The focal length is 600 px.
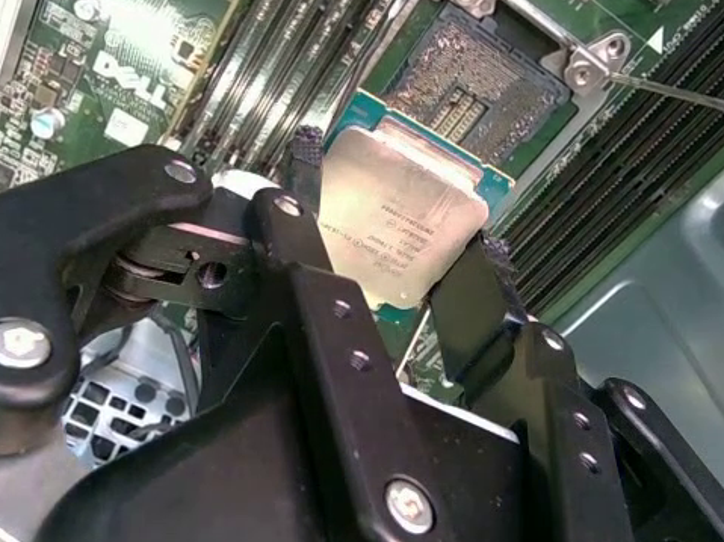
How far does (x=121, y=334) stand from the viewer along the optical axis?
27.8cm

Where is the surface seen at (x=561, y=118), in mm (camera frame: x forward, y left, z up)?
(205, -68, 52)

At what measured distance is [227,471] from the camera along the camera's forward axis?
0.062m

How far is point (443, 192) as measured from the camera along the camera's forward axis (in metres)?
0.143

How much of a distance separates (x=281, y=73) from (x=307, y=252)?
0.378 ft

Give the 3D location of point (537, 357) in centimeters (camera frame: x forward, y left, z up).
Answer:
(11.4, -3.3, -1.6)

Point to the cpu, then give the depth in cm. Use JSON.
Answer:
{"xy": [390, 239], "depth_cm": 15.0}

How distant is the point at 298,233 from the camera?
10.4 centimetres

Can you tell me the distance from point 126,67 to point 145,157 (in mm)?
116

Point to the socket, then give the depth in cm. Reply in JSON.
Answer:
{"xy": [488, 71], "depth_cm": 19.5}

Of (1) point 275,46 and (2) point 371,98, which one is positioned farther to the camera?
(1) point 275,46

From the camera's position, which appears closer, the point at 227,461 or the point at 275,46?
the point at 227,461

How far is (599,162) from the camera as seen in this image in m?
0.213

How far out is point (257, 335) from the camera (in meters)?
0.092

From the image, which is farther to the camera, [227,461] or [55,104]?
[55,104]

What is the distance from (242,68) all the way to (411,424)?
6.11 inches

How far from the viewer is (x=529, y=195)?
22.1 centimetres

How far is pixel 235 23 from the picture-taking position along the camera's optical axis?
0.188m

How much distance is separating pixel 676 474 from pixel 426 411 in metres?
0.045
